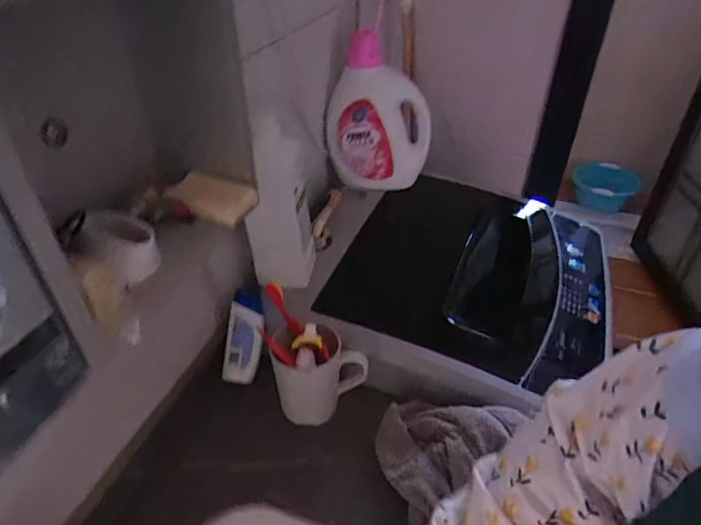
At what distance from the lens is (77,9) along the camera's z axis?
0.427 metres

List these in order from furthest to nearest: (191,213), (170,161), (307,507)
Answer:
(307,507) > (170,161) > (191,213)

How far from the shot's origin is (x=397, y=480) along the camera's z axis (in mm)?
569

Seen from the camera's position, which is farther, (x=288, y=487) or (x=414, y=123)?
(x=414, y=123)

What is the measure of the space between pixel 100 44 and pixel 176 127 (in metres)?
0.093

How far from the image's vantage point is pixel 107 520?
53.9cm

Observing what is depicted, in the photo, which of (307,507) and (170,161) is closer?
(170,161)

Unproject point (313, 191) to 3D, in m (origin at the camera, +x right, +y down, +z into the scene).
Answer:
(-0.073, -0.140, 0.962)

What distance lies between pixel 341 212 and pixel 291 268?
0.349 metres

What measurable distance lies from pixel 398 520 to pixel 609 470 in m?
0.336

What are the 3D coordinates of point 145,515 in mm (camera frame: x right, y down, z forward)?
(-231, 286, 555)

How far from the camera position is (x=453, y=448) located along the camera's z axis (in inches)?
21.46

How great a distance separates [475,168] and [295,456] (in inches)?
51.20

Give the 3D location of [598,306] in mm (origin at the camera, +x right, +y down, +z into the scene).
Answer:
(401, 72, 797)

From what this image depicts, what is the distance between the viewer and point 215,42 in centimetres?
39.9

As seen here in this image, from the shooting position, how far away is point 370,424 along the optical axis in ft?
2.113

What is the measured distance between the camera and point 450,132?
152.7 cm

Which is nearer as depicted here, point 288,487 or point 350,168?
point 288,487

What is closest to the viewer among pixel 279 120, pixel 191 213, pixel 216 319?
pixel 191 213

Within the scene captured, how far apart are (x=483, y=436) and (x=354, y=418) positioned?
0.180m

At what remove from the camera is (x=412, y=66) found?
48.17 inches

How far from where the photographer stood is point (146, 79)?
0.456 meters

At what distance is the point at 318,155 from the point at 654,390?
0.738 m
